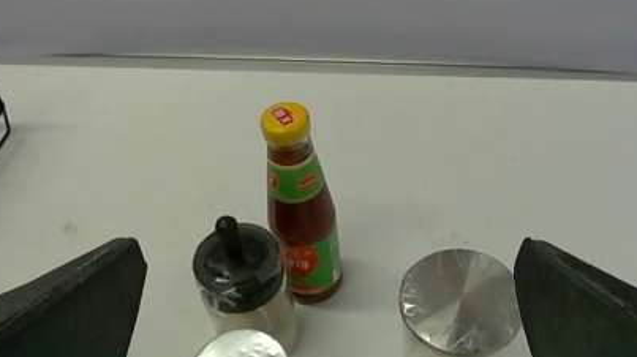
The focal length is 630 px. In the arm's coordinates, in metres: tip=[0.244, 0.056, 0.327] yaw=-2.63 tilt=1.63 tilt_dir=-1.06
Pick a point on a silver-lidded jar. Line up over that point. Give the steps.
Silver-lidded jar: at (457, 348)
Spot straight below the gripper: below the picture
Offset right in the picture: about 0.052 m
Offset up in the picture: about 0.070 m
Picture right, in the arm's axes = (cos(yaw), sin(yaw)) = (cos(-2.63), sin(-2.63)) = (-0.872, -0.490)
Picture up, in the arm's axes = (-sin(yaw), cos(yaw)) = (0.490, -0.872)
Move = offset right * picture right + offset up * picture up = 0.052 * (-0.872, -0.490) + 0.070 * (0.490, -0.872) = (-0.011, -0.087) m
New position = tip + move = (0.244, 0.056) + (-0.011, -0.087) = (0.233, -0.031) m
Distance to move = sqrt((-0.011)^2 + (-0.087)^2) = 0.088 m
Already lined up (within 0.02 m)? 0.088 >= 0.02, so no
